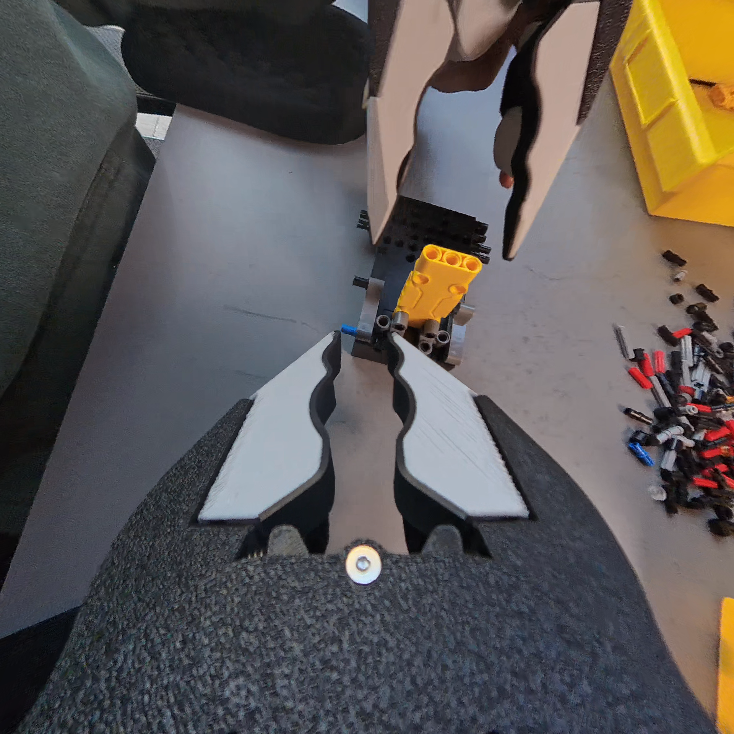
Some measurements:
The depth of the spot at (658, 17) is 24.3 centimetres.
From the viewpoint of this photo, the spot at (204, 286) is 18.5 centimetres away.
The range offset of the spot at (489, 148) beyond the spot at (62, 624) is 12.5 centimetres.
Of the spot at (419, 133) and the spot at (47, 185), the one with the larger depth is the spot at (419, 133).
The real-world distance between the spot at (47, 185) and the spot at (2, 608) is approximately 18.3 centimetres.
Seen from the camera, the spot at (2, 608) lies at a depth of 13.2 centimetres.
